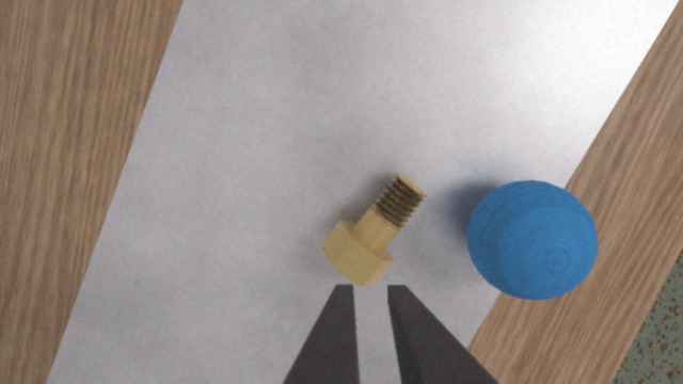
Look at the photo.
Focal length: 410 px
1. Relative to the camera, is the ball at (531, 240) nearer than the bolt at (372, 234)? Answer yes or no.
Yes
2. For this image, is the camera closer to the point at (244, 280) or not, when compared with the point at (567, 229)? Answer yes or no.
No
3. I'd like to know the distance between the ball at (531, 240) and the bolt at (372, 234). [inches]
2.8 inches
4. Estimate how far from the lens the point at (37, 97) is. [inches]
8.6 inches
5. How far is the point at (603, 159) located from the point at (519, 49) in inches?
2.9 inches
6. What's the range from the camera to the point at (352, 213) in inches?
8.9 inches
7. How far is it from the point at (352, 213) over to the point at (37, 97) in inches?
7.0 inches
